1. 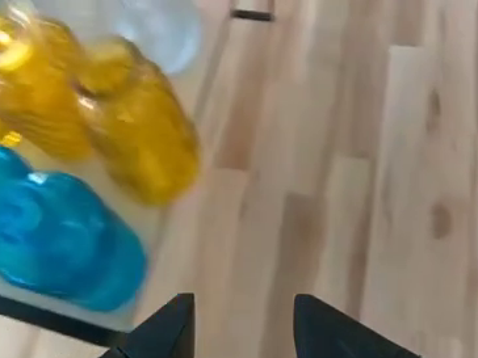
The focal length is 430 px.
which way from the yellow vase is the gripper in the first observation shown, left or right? right
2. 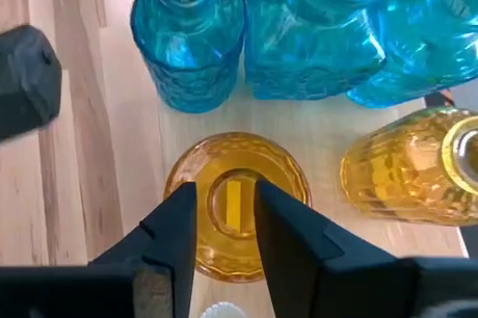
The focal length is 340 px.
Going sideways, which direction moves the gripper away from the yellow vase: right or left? left
